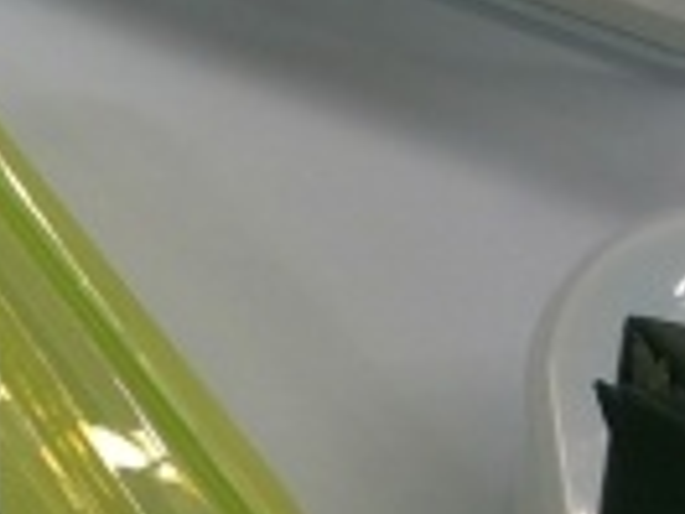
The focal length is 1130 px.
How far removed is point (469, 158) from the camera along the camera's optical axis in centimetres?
25.5

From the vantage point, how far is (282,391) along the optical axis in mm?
229

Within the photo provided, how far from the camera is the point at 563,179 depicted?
25.2cm

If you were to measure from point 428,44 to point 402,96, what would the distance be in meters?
0.016

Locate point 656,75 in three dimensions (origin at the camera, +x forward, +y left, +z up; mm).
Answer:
(265, -69, 40)

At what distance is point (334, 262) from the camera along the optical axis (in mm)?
243

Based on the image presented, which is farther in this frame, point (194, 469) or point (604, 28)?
point (604, 28)

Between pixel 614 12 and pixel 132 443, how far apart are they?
141 millimetres

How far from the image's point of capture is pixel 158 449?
0.221 metres

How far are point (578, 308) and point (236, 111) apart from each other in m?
0.089

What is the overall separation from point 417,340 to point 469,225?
0.095ft

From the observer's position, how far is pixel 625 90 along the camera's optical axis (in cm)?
26.3

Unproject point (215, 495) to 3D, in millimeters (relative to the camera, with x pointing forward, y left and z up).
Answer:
(217, 25, -47)

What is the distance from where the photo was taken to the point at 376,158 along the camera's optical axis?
0.255 meters

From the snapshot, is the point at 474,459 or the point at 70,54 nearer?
the point at 474,459

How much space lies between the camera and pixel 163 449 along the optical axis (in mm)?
221

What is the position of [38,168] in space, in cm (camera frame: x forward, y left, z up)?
(25.7, 7.1, 2.1)

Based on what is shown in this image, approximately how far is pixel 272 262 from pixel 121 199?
38mm

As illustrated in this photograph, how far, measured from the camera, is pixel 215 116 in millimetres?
262

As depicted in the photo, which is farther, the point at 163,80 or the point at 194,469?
the point at 163,80

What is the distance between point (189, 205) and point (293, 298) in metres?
0.034
